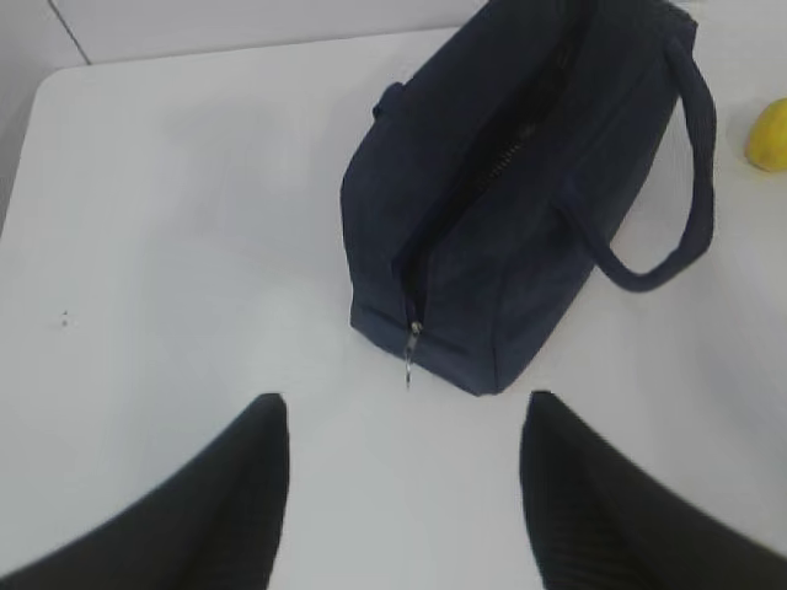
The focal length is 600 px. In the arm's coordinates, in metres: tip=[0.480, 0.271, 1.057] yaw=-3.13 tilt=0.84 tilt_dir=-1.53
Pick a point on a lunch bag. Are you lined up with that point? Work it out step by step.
Lunch bag: at (498, 171)
Spot straight below the gripper: (412, 540)
Offset right in the picture ≈ 0.047 m
Offset up in the picture ≈ 0.165 m
Picture right, in the arm's axes = (cos(yaw), sin(yaw)) = (cos(-3.13), sin(-3.13)) = (-1.000, -0.012)
Picture up, in the arm's axes = (-sin(yaw), cos(yaw)) = (0.012, -1.000)
Move = offset right × picture right + offset up × picture up = 0.047 × (-1.000, -0.012) + 0.165 × (0.012, -1.000) = (-0.045, -0.166) m
Goal = tip + move = (0.480, 0.271) + (-0.045, -0.166) = (0.435, 0.105) m
Length of the move = √((-0.045)² + (-0.166)²) = 0.172 m
Lined up (within 0.02 m)? 0.172 ≥ 0.02, so no
